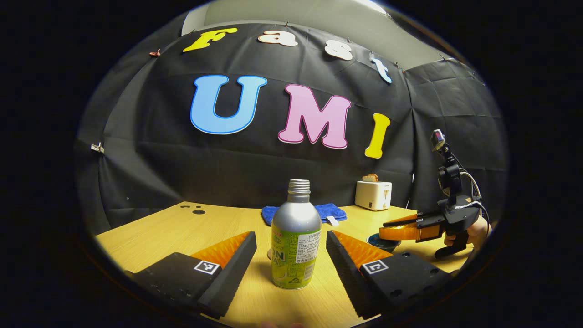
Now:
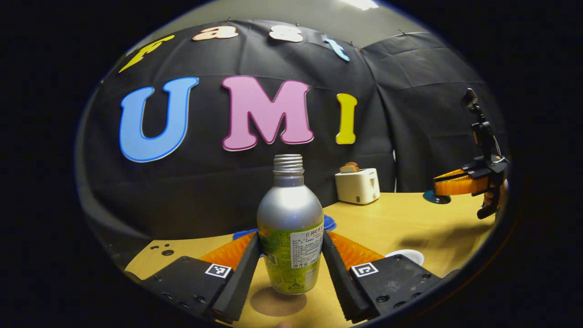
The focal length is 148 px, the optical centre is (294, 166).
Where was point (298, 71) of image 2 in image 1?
[344, 88]
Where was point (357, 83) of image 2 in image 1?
[394, 105]
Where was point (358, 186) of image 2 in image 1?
[373, 194]
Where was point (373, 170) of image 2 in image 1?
[389, 184]
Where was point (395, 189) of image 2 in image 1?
[406, 206]
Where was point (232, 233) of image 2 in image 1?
[261, 208]
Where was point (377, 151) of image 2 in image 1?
[399, 170]
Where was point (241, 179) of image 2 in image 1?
[283, 165]
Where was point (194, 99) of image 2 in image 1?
[261, 96]
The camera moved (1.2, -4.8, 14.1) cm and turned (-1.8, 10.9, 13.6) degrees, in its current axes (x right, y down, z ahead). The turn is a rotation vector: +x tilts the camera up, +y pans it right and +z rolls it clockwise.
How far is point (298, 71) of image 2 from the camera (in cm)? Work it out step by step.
In image 1: (344, 88)
Lens distortion: too large to triangulate
Depth by eye ≈ 55.9 cm
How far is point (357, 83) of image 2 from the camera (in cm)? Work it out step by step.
In image 1: (394, 105)
Lens distortion: too large to triangulate
Depth by eye ≈ 79.8 cm
